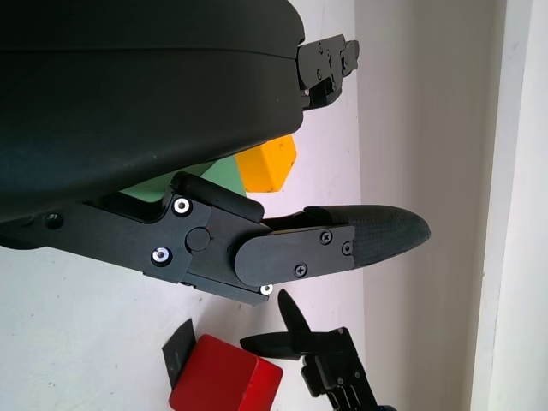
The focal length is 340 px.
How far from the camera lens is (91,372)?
15.7cm

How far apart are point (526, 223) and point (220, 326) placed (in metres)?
0.48

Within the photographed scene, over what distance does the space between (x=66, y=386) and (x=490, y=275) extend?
566mm

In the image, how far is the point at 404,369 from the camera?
2.199 feet

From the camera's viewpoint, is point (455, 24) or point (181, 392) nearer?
point (181, 392)

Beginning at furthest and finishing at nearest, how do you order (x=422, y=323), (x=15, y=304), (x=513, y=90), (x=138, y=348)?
1. (x=422, y=323)
2. (x=513, y=90)
3. (x=138, y=348)
4. (x=15, y=304)

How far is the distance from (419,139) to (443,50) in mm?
129

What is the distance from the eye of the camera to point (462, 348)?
1.930 ft

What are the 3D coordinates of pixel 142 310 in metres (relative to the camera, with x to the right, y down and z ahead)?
(-0.072, 0.059, 0.184)

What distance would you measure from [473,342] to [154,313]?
1.922 feet

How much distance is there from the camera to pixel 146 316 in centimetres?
18.7

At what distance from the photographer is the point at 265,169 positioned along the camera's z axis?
23.7 cm

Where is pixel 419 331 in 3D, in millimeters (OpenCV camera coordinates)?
(274, 242, 624)

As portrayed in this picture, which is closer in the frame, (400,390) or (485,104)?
(485,104)

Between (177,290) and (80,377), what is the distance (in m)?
0.07

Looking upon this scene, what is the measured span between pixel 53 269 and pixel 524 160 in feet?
1.82

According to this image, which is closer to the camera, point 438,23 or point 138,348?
point 138,348

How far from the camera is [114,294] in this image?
0.552ft

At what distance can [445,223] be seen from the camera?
0.54 metres

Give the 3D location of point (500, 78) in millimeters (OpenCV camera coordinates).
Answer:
(303, -166, 444)

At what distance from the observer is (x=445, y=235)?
1.787 ft

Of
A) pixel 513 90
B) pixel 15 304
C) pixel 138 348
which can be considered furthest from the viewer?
pixel 513 90

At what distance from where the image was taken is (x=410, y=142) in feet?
1.75
